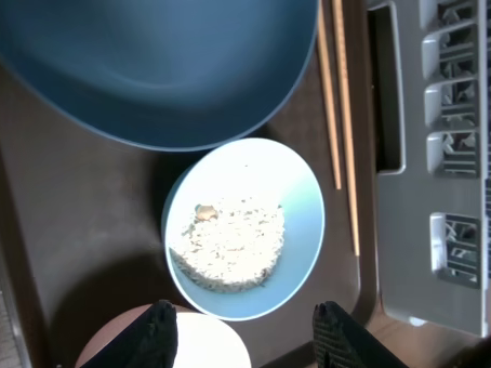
[INFO] fingertip-to-tray seen at (71,188) lateral offset (m; count right as positive): -0.105
[INFO] range to the tray seen at (71,188) (m): 0.215
[INFO] forward gap from the fingertips along the gripper's axis to the light blue bowl seen at (254,167) (m): 0.169
